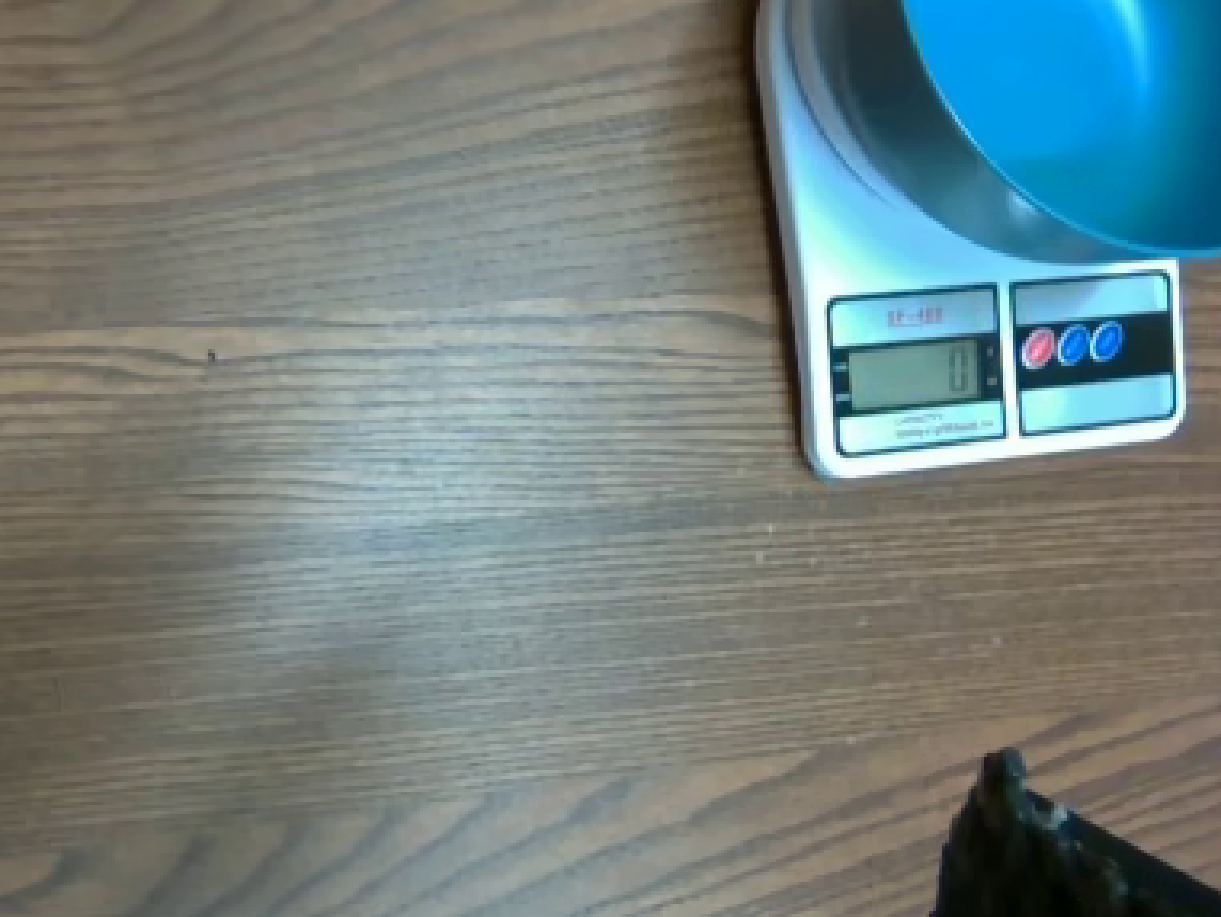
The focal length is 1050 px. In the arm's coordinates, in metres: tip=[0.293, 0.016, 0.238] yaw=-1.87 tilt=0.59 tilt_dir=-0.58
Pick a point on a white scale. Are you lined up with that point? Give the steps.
White scale: at (985, 357)
Where the gripper would land: (318, 642)
Offset right in the picture ≈ 0.232 m
Offset up in the picture ≈ 0.101 m
Picture right, in the arm's axes = (cos(yaw), sin(yaw)) = (cos(-1.87), sin(-1.87)) = (-0.295, -0.956)
Picture up, in the arm's axes = (-sin(yaw), cos(yaw)) = (0.956, -0.295)
Move = offset right × picture right + offset up × picture up = 0.232 × (-0.295, -0.956) + 0.101 × (0.956, -0.295) = (0.028, -0.252) m
Goal = tip + move = (0.293, 0.016) + (0.028, -0.252) = (0.321, -0.236) m
Distance to move = √(0.028² + (-0.252)²) = 0.254 m
Lined up (within 0.02 m)? 0.254 ≥ 0.02, so no
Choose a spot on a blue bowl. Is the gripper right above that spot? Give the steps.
Blue bowl: at (1155, 17)
Where the gripper would land: (318, 642)
Offset right in the picture ≈ 0.283 m
Offset up in the picture ≈ 0.218 m
Picture right, in the arm's axes = (cos(yaw), sin(yaw)) = (cos(-1.87), sin(-1.87)) = (-0.295, -0.956)
Picture up, in the arm's axes = (-sin(yaw), cos(yaw)) = (0.956, -0.295)
Move = offset right × picture right + offset up × picture up = 0.283 × (-0.295, -0.956) + 0.218 × (0.956, -0.295) = (0.125, -0.335) m
Goal = tip + move = (0.293, 0.016) + (0.125, -0.335) = (0.418, -0.319) m
Distance to move = √(0.125² + (-0.335)²) = 0.358 m
Lined up (within 0.02 m)? 0.358 ≥ 0.02, so no
